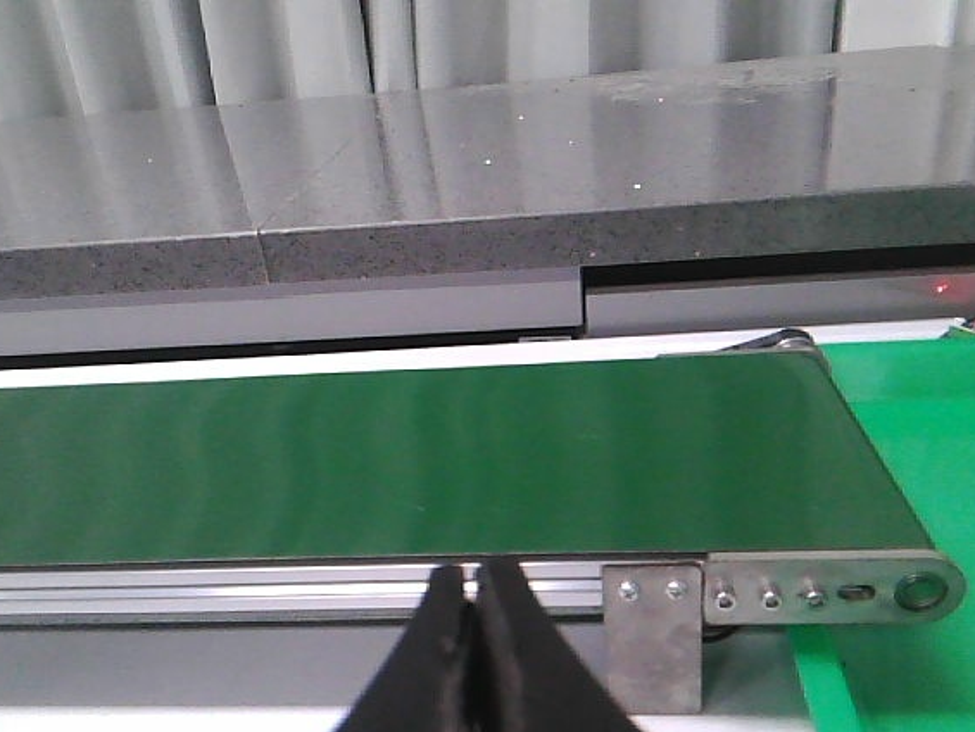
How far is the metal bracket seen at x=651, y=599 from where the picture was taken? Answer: 29.4 cm
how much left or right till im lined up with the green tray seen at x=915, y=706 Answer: 15.6 cm to the right
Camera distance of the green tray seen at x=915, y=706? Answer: 30.7 cm
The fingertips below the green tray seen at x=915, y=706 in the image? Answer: no
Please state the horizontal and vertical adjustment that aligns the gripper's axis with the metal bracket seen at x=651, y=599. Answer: 5.9 cm to the right, 9.8 cm down
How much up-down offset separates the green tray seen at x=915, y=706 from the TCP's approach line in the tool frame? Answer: 14.2 cm down
